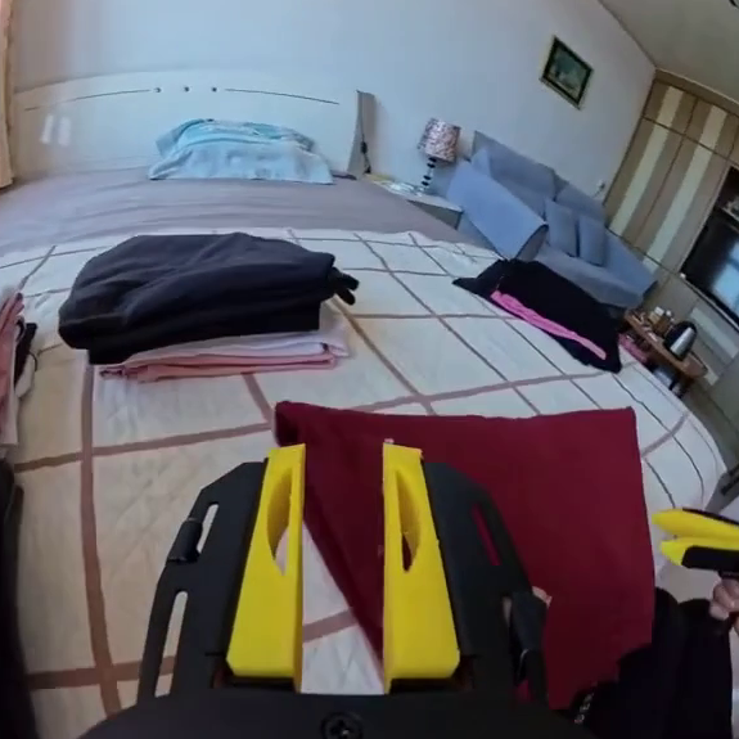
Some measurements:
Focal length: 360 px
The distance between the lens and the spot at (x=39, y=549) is 6.5 in.
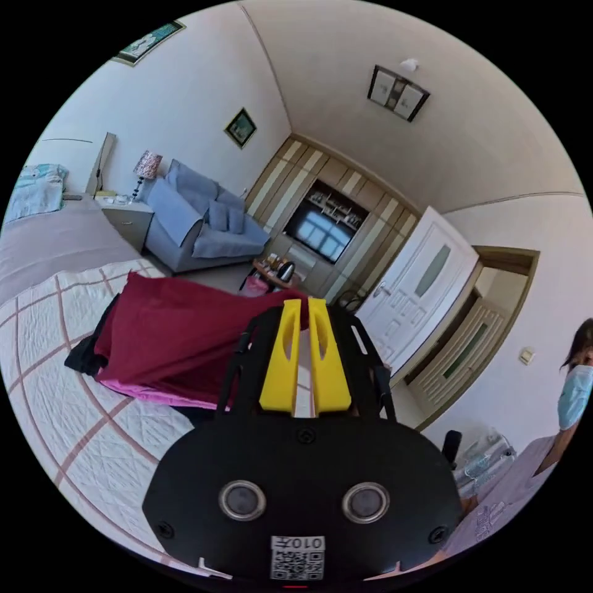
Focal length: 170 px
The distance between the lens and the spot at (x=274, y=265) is 76.7 in.
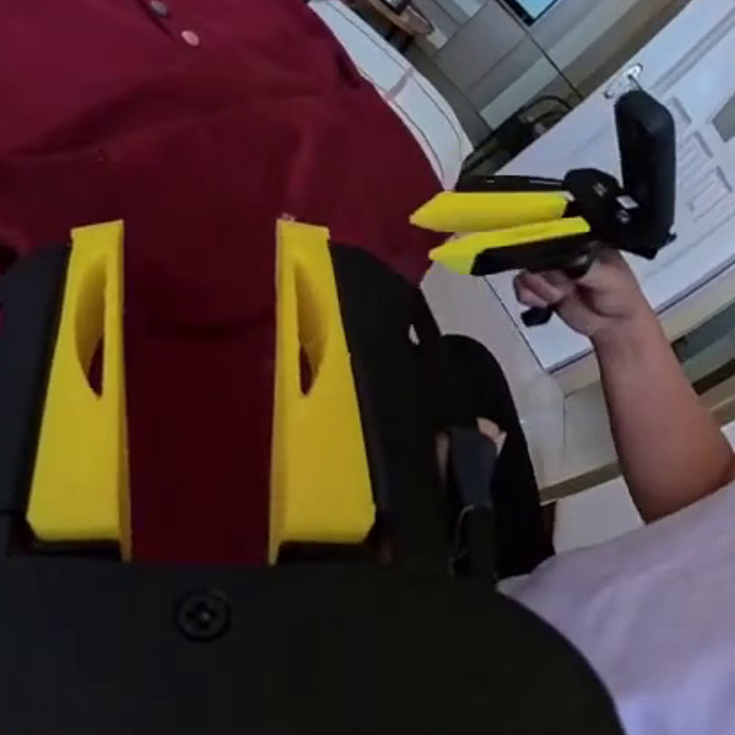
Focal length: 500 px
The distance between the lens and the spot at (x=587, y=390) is 93.3 in.
